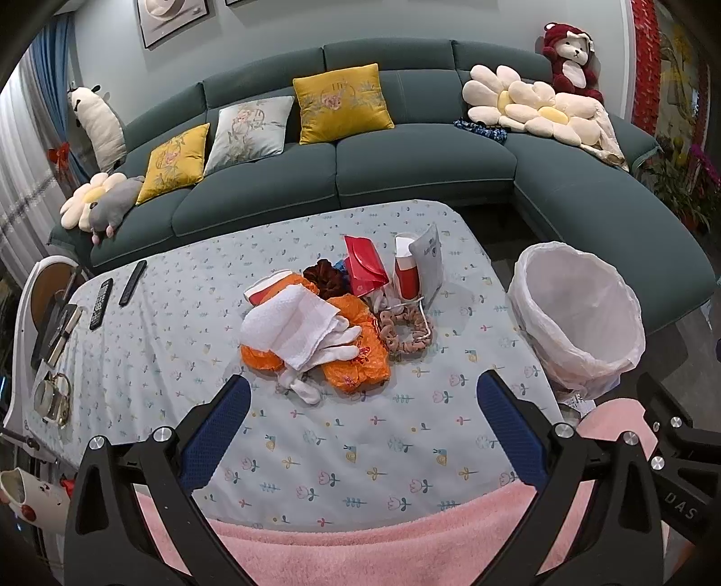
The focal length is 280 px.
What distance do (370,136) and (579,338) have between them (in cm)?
104.1

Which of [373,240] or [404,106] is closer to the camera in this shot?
[373,240]

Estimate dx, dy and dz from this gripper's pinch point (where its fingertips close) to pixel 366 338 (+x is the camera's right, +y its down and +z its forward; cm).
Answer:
(0.6, 2.1, 20.4)

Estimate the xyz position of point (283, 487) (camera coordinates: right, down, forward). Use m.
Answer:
(-0.086, 0.213, 0.241)

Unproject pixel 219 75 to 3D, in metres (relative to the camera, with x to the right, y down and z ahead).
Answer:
(-0.793, -1.205, 1.028)

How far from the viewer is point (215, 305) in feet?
1.45

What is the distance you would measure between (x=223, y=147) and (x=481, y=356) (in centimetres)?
129.0

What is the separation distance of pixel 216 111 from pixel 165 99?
444 millimetres

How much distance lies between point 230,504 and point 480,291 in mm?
442

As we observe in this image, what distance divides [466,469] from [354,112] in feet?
4.14

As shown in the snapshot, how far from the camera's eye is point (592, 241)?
1.754 ft

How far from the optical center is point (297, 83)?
3.444 feet

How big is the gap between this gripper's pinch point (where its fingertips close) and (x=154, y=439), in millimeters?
97

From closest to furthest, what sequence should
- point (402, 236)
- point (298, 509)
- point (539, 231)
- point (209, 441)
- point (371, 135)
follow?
point (209, 441), point (298, 509), point (402, 236), point (539, 231), point (371, 135)

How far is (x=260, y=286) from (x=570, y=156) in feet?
3.90

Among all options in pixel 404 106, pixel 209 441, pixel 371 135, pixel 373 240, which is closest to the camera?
pixel 209 441

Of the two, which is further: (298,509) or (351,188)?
(351,188)

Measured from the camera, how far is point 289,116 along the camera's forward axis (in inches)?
44.08

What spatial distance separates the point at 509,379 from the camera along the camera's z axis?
0.29 meters

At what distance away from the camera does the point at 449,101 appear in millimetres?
1120

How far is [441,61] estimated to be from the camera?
106.5 centimetres

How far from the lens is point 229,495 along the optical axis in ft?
0.76

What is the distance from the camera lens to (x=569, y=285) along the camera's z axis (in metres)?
0.43

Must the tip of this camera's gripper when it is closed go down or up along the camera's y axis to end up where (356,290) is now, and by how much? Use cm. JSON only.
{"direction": "up", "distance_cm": 3.8}

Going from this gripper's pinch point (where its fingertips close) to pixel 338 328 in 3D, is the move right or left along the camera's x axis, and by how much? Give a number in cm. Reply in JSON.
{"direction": "left", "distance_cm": 2.9}

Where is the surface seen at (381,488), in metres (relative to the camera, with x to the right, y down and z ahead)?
(0.020, 0.202, 0.233)

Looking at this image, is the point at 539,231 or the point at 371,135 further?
the point at 371,135
